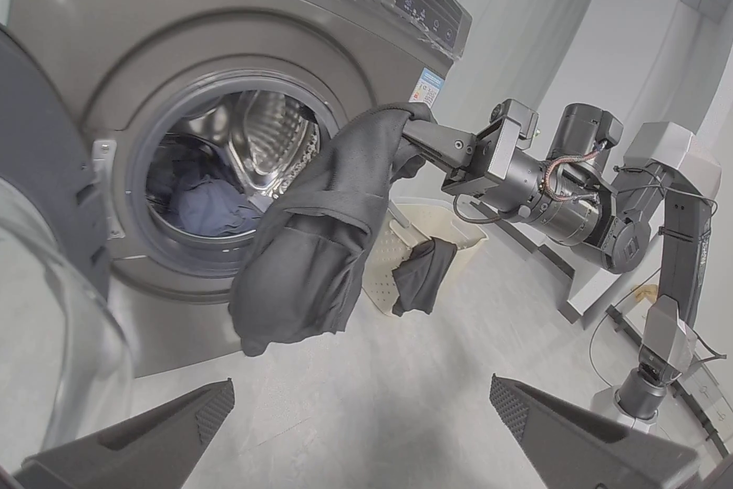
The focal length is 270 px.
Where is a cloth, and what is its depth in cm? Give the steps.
Pixel: (417, 278)
Opposite edges: (396, 267), (439, 285)
Size in pixels = √((439 − 396)² + (285 − 267)²) = 47 px
Actual size ≈ 13.6 cm
Distance = focal length × actual size ÷ size in pixels = 270 × 13.6 ÷ 47 = 78.1 cm
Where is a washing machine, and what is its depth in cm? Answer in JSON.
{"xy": [215, 34], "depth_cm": 21.7}
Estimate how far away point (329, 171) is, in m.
0.205
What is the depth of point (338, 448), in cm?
53.9
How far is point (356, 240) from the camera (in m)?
0.214
